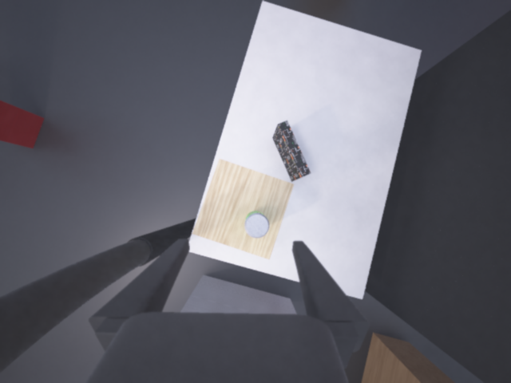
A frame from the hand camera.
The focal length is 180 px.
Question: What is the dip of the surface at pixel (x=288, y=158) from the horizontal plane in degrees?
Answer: 89°

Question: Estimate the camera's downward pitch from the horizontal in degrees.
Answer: 86°

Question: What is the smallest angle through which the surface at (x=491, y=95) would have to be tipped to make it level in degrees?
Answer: 90°

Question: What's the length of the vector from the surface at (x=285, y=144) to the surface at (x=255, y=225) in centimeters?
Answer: 23.8 cm

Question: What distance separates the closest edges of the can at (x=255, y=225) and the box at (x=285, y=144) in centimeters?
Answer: 14.4 cm

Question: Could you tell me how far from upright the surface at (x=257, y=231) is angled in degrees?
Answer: 89°

